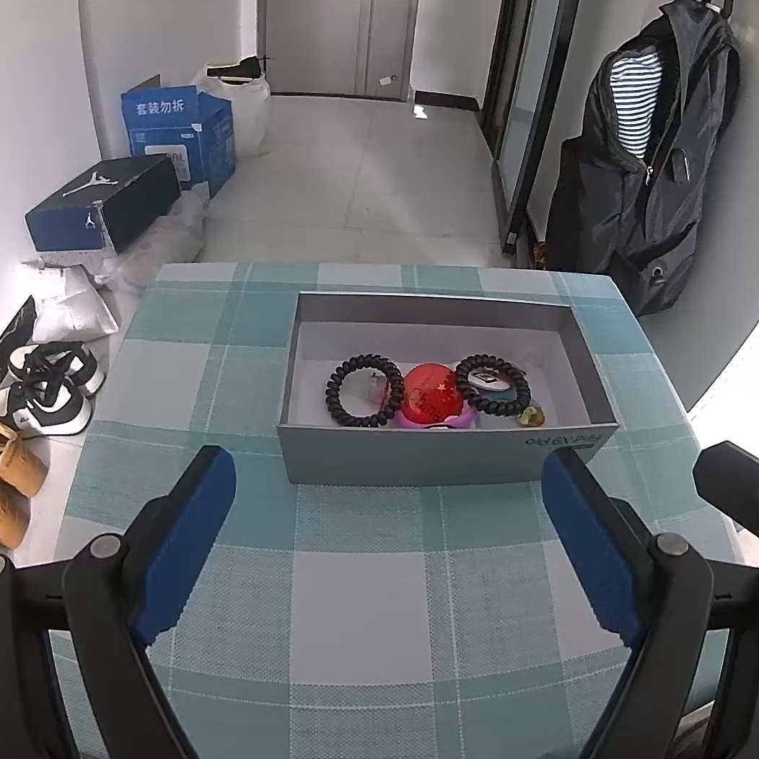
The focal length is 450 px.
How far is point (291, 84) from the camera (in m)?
2.14
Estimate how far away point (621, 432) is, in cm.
28.2
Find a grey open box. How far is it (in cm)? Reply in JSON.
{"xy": [444, 457], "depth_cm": 21.9}
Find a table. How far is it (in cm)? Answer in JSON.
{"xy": [358, 605], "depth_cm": 19.8}
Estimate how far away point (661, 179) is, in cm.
41.9
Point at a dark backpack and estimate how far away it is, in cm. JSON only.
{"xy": [654, 172], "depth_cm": 42.0}
